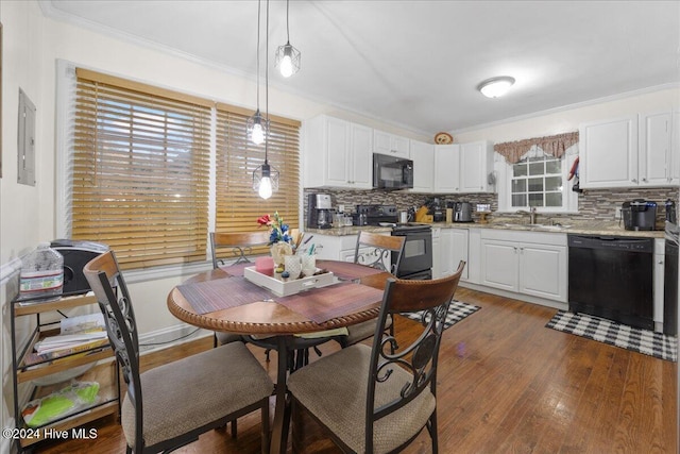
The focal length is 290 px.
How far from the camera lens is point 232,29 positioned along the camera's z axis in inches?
83.7

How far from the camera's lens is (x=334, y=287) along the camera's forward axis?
1.41 meters

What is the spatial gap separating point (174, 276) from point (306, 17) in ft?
7.35

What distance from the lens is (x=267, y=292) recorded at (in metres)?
1.32

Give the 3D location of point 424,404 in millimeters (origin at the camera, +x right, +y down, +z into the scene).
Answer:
(312, 654, 1060)

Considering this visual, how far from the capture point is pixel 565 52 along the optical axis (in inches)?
94.7

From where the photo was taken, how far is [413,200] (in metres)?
4.74

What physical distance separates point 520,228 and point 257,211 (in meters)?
3.06

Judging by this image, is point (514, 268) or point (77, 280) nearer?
point (77, 280)

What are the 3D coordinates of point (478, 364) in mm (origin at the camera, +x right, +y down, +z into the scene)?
(1020, 1008, 2113)

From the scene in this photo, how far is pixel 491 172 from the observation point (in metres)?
4.24

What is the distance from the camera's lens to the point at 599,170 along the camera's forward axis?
3170mm

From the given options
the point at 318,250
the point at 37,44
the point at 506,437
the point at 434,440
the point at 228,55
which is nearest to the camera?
the point at 434,440

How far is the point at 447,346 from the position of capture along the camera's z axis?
2.38 metres

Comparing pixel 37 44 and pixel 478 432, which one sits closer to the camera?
pixel 478 432

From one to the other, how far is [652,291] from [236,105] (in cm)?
420

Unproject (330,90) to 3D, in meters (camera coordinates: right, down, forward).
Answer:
(-0.10, -1.53, 3.22)

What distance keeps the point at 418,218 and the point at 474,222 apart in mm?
838

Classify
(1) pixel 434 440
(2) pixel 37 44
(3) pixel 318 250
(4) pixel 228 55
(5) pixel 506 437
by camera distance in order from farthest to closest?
(3) pixel 318 250, (4) pixel 228 55, (2) pixel 37 44, (5) pixel 506 437, (1) pixel 434 440

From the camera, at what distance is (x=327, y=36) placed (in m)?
2.20

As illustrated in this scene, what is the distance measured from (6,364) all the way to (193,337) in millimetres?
1279

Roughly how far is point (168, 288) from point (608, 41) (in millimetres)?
4041

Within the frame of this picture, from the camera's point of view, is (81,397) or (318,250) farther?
(318,250)
